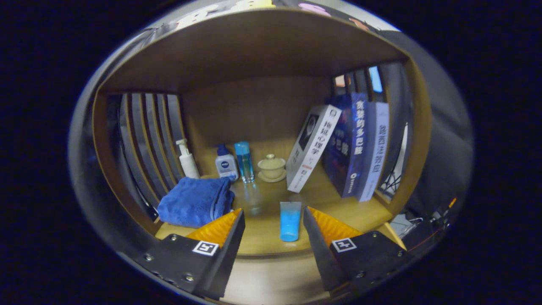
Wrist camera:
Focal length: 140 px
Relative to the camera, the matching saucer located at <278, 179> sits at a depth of 38.8 cm.
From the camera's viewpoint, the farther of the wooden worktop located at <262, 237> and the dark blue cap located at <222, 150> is the dark blue cap.
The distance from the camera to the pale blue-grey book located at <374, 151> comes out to 21.1 cm.
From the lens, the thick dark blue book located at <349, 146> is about 25.1 cm away.
